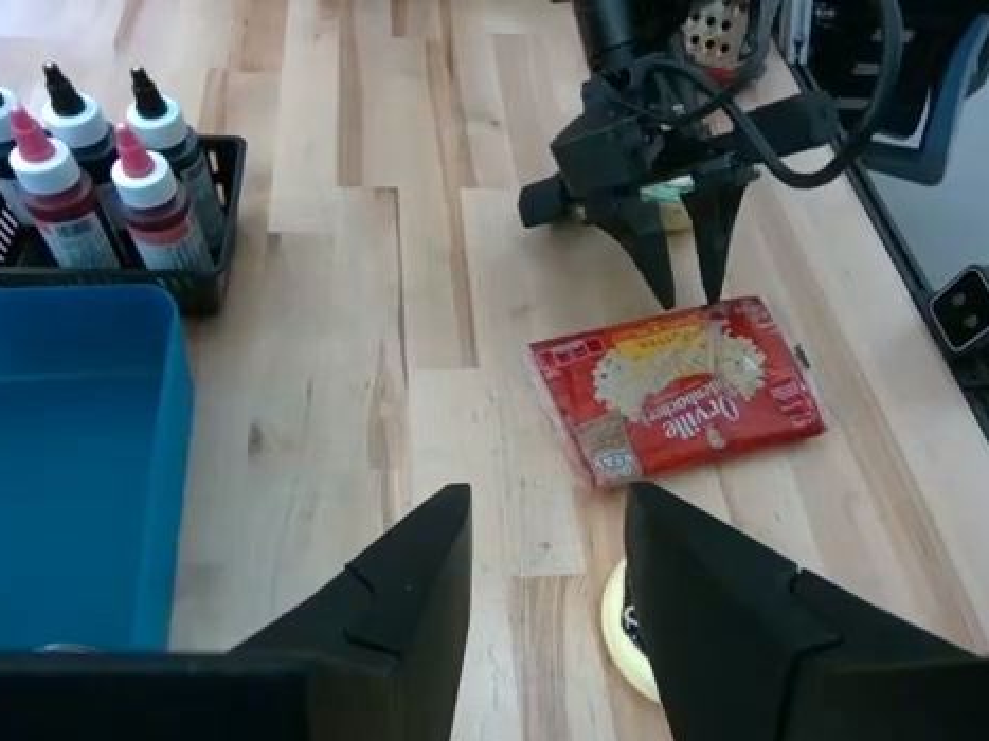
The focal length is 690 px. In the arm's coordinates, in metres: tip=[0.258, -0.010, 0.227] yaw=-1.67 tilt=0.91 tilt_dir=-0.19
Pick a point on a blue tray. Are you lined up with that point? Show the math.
Blue tray: pixel (3, 394)
Where the gripper would land if lowered vertically: (457, 707)
Error right in the picture ~ -0.252 m
Error up in the picture ~ 0.152 m
Picture right, in the arm's axes = (cos(yaw), sin(yaw)) = (cos(-1.67), sin(-1.67)) = (-0.099, -0.995)
Picture up, in the arm's axes = (-sin(yaw), cos(yaw)) = (0.995, -0.099)
Move = error right * picture right + error up * picture up = -0.252 * (-0.099, -0.995) + 0.152 * (0.995, -0.099) = (0.176, 0.236) m
New position = tip + move = (0.258, -0.010) + (0.176, 0.236) = (0.434, 0.226) m
Distance to move = sqrt(0.176**2 + 0.236**2) = 0.294 m
Lined up (within 0.02 m)? 0.294 >= 0.02, so no
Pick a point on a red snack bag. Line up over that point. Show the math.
Red snack bag: pixel (680, 390)
Where the gripper would land if lowered vertically: (457, 707)
Error right in the picture ~ 0.127 m
Error up in the picture ~ 0.169 m
Picture right, in the arm's axes = (cos(yaw), sin(yaw)) = (cos(-1.67), sin(-1.67)) = (-0.099, -0.995)
Picture up, in the arm's axes = (-sin(yaw), cos(yaw)) = (0.995, -0.099)
Move = error right * picture right + error up * picture up = 0.127 * (-0.099, -0.995) + 0.169 * (0.995, -0.099) = (0.156, -0.143) m
New position = tip + move = (0.258, -0.010) + (0.156, -0.143) = (0.414, -0.153) m
Distance to move = sqrt(0.156**2 + (-0.143)**2) = 0.212 m
Lined up already (within 0.02 m)? 0.212 >= 0.02, so no
